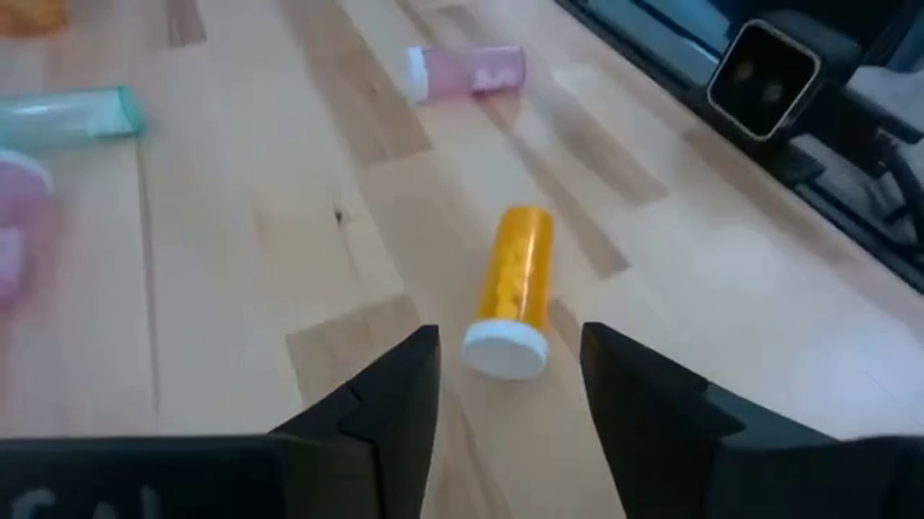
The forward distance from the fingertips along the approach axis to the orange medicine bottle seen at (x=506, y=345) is 2.7 centimetres.
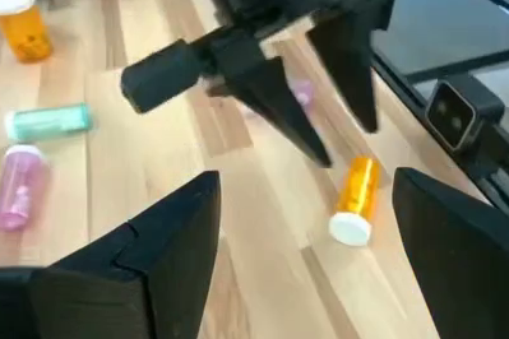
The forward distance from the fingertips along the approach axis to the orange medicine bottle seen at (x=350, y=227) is 13.0 centimetres.
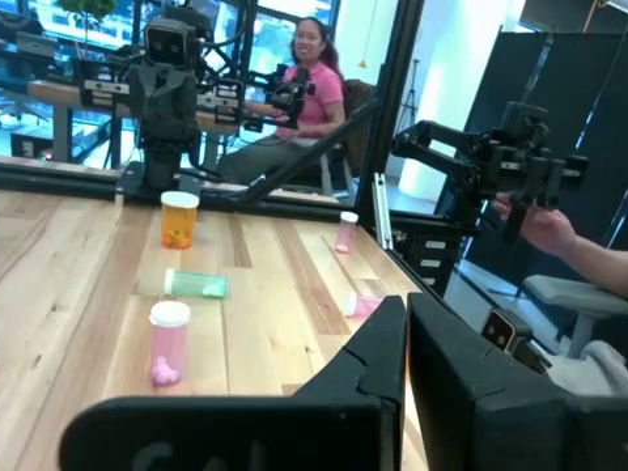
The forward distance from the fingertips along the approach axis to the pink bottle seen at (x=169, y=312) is 18.1 centimetres.
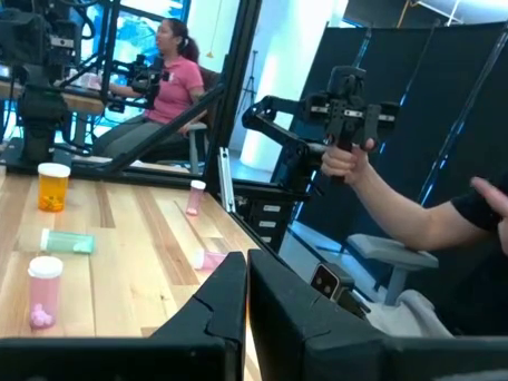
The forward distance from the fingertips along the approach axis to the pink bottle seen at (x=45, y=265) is 18.1 centimetres.
